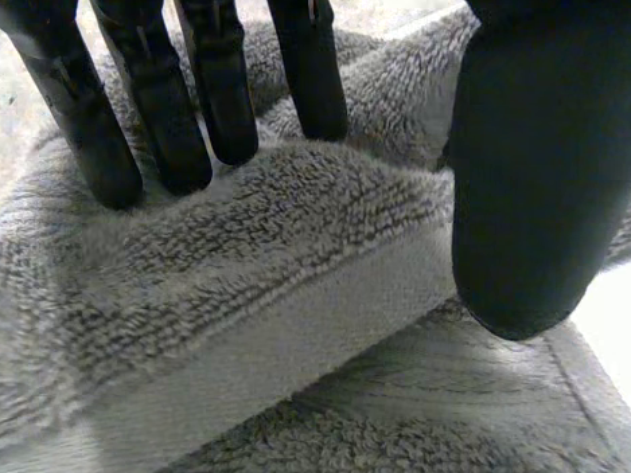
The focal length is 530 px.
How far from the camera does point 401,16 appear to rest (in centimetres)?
72.0

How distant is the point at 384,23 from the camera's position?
713 millimetres

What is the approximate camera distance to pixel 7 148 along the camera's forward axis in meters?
0.566

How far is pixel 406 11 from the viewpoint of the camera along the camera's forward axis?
2.369 ft

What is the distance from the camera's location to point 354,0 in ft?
2.253
